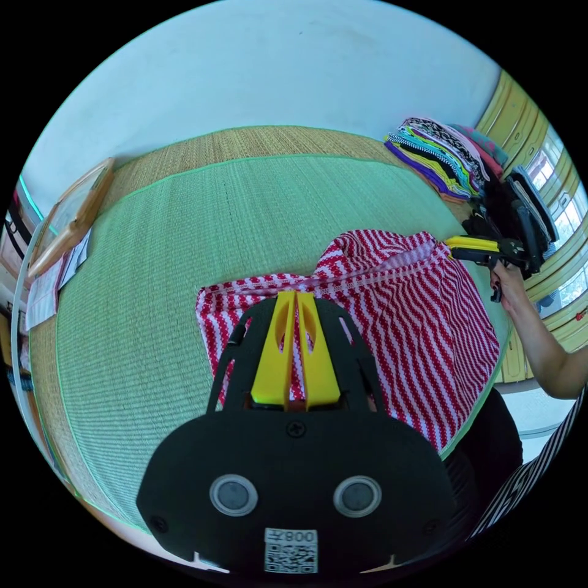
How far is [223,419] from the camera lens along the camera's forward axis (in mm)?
48

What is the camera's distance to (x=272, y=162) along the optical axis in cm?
37.6

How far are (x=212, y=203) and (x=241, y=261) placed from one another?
16.5 centimetres

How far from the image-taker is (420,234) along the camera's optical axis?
1.019 feet

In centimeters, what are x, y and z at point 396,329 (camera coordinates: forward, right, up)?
(24.9, 16.1, -4.7)

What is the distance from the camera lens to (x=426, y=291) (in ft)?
0.930

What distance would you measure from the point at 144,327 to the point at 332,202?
437 millimetres

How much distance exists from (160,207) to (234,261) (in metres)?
0.253

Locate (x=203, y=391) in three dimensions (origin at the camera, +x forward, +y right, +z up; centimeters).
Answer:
(19.4, -12.8, -12.4)

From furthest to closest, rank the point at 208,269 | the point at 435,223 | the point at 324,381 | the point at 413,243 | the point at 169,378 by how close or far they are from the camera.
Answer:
the point at 435,223, the point at 413,243, the point at 208,269, the point at 169,378, the point at 324,381

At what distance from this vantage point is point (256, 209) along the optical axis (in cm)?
30.4

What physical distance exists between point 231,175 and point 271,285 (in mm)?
319

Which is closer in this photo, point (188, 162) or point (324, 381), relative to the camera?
point (324, 381)

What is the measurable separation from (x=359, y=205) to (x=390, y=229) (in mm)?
94

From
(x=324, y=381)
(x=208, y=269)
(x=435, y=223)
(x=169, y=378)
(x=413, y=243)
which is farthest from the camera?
(x=435, y=223)

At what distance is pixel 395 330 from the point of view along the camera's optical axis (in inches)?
9.76

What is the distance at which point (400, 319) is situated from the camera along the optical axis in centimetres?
25.6

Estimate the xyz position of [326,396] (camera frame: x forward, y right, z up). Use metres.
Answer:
(0.063, 0.012, -0.039)

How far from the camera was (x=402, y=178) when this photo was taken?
0.486 meters

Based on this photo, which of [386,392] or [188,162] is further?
[188,162]

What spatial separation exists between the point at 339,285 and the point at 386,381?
0.163 meters

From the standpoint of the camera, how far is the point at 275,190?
1.092ft
